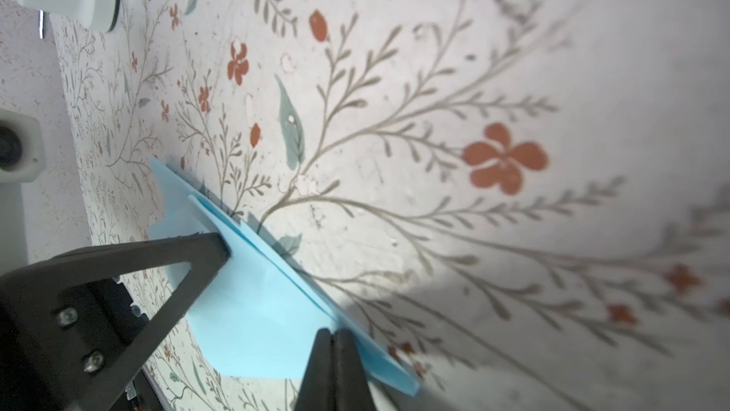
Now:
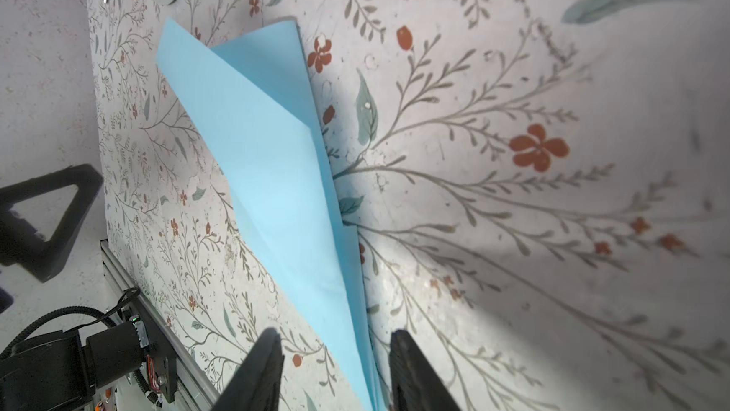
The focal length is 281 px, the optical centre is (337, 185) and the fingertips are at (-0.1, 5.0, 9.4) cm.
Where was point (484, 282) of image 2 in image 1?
[454, 355]
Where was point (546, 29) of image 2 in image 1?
out of view
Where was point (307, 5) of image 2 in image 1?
[219, 6]
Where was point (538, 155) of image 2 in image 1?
[503, 170]
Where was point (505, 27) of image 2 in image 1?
out of view
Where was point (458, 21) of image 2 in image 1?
out of view
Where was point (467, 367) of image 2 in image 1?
out of view
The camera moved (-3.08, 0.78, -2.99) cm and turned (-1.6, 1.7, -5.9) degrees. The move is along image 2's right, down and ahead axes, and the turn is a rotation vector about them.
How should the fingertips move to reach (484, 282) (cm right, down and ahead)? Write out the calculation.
In image 1: (454, 355)
Lens distortion: small
Corrected for the turn = (454, 355) rotated by (1.6, -1.7, 5.9) degrees = (425, 353)
Parallax in y = 353 - 282 = 71 px
Pixels from centre = 353 - 185 = 168 px
Depth = (focal length * move down - pixels from centre * move ahead) / parallax = (281 * 0.78 - 168 * (-2.99)) / 71 = (219.18 - (-502.32)) / 71 = 721.5 / 71 = 10.2 cm
Right of the camera ~ 5.3 cm
Down from the camera ~ 3.3 cm
From the fingertips = (right, down, depth) - fingertips = (5.3, 3.3, 10.2) - (-0.1, 5.0, 9.4) = (5.4, -1.7, 0.8) cm
Between the fingers? no
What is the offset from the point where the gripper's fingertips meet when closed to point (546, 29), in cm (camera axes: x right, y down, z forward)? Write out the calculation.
In image 1: out of view, so can't triangulate
Estimated depth ~ 8.5 cm
Right of the camera ~ 6.3 cm
Down from the camera ~ -4.4 cm
From the fingertips = (right, down, depth) - fingertips = (6.3, -4.4, 8.5) - (-0.1, 5.0, 9.4) = (6.4, -9.4, -0.9) cm
Between the fingers? no
